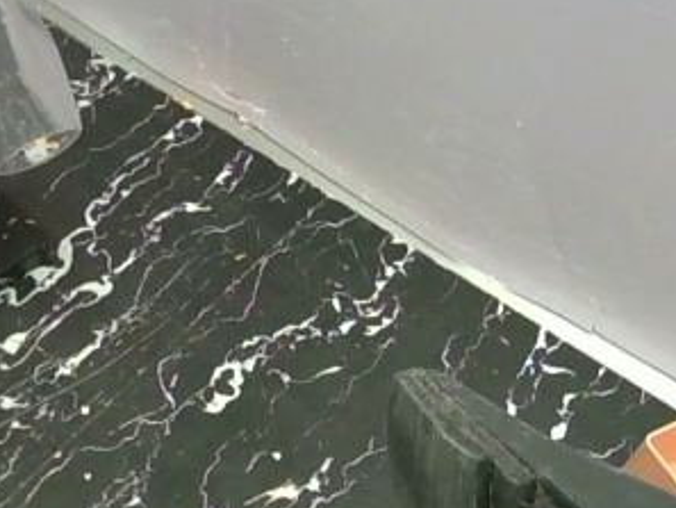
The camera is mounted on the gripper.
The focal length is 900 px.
(1) how far away is the spot at (522, 306) from the camera in this shot
Use mm. No need to be exact.
Solution: 666 mm
(2) Checking: how far is the spot at (479, 367) from my camera right now in mm? No need to be exact.
Solution: 636 mm
(3) As seen in the photo, which lies farther from the camera: the spot at (155, 28) or the spot at (590, 115)?
Solution: The spot at (155, 28)
(4) Depth to the spot at (101, 181), please. Use mm. No need to be exact.
Solution: 719 mm
